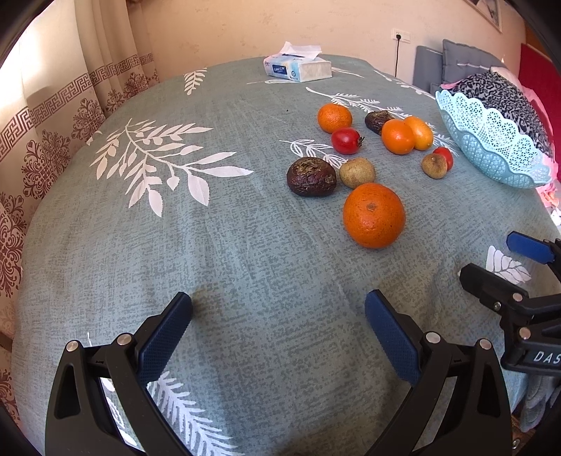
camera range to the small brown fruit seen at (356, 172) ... 15.0 centimeters
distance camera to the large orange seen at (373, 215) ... 11.0 centimeters
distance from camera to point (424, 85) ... 101.0 centimeters
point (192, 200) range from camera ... 16.6 centimeters
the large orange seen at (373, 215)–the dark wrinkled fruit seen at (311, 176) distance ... 5.8 centimeters
